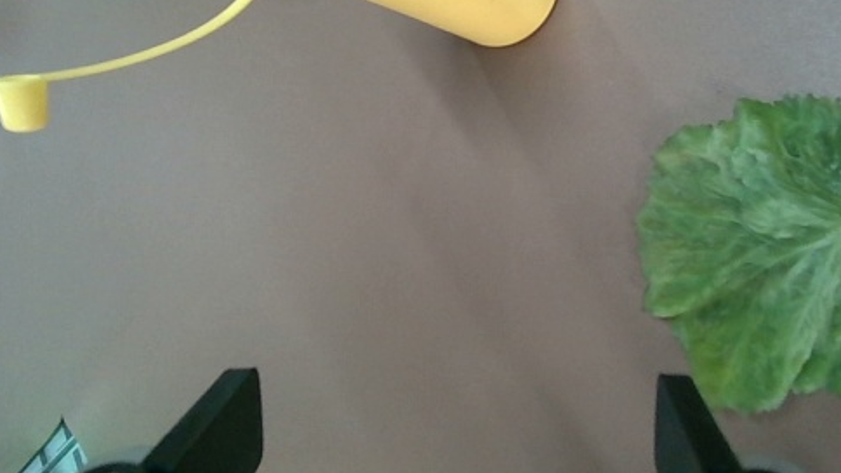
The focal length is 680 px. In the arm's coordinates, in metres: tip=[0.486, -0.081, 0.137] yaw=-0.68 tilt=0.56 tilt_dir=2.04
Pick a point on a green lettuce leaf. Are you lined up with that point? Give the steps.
Green lettuce leaf: at (805, 233)
Where the gripper would land: (646, 312)
Gap right in the image ≈ 0.066 m
Gap up in the image ≈ 0.034 m
Image right, in the arm's axes = (cos(yaw), sin(yaw)) = (cos(-0.68), sin(-0.68)) = (0.778, -0.629)
Image up, in the arm's axes = (-sin(yaw), cos(yaw)) = (0.629, 0.778)
Move = gap right * image right + gap up * image up = 0.066 * (0.778, -0.629) + 0.034 * (0.629, 0.778) = (0.073, -0.015) m
Target = tip + move = (0.486, -0.081) + (0.073, -0.015) = (0.559, -0.096) m
Length of the move = sqrt(0.073^2 + (-0.015)^2) = 0.075 m
Lined up (within 0.02 m)? 0.075 >= 0.02, so no
